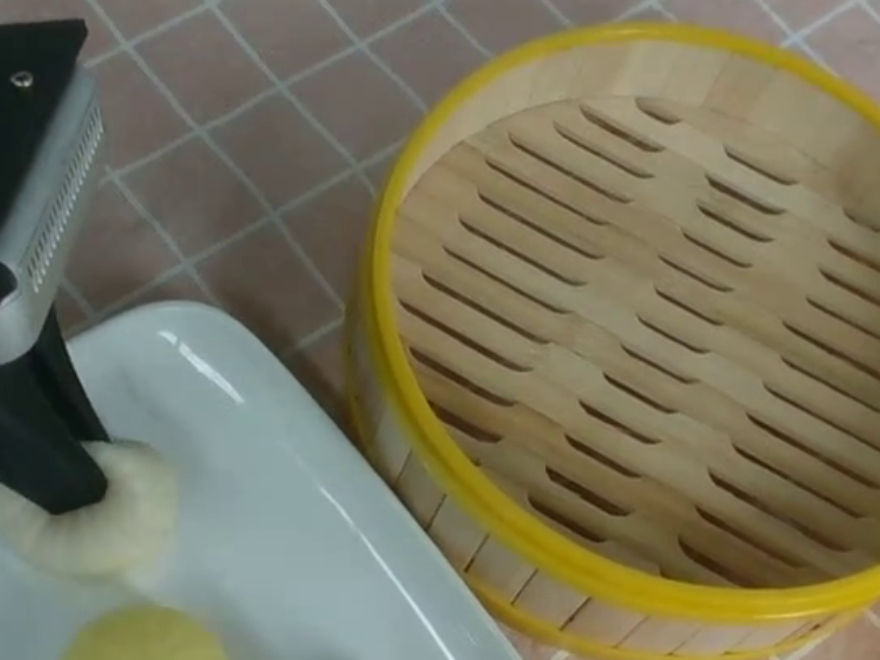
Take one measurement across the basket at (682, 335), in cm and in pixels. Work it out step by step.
Real size ≈ 22.4 cm
Edge pixels: (470, 76), (878, 597)
Size in pixels = √((878 − 470)² + (597 − 76)²) = 662 px
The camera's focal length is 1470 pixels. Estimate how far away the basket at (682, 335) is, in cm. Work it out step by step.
Distance from the camera = focal length × real size / size in pixels = 1470 × 22.4 / 662 = 49.7 cm
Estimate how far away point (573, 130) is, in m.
0.563
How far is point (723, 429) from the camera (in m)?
0.517
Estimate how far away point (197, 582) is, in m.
0.492
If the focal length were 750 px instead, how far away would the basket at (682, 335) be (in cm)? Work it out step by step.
Distance from the camera = focal length × real size / size in pixels = 750 × 22.4 / 662 = 25.4 cm
